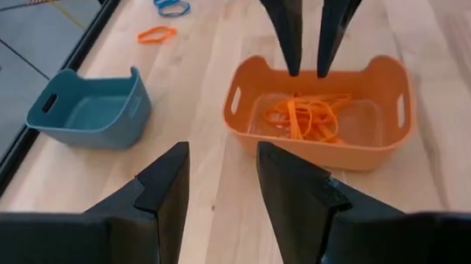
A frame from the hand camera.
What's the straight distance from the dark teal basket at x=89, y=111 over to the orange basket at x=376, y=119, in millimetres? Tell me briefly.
It's about 369 mm.

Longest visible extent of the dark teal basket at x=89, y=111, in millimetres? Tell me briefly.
About 162 mm.

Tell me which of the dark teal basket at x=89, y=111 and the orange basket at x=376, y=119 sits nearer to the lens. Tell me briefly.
The orange basket is the nearer one.

